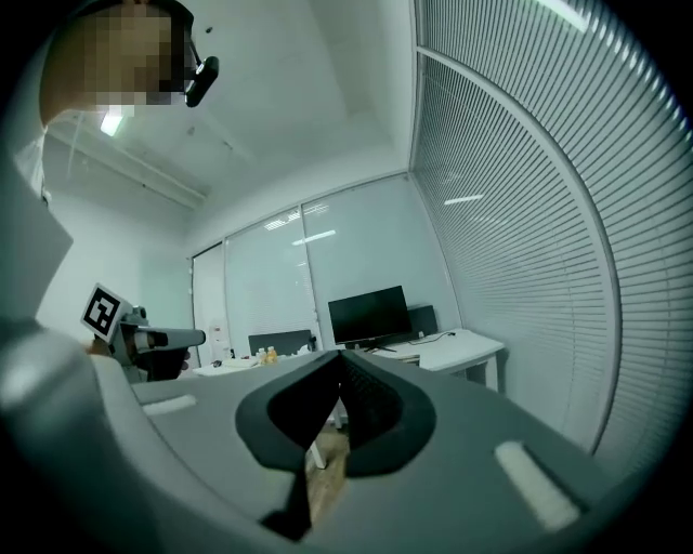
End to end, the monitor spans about five hundred eighty-six millimetres.
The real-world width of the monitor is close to three hundred thirty-three millimetres.
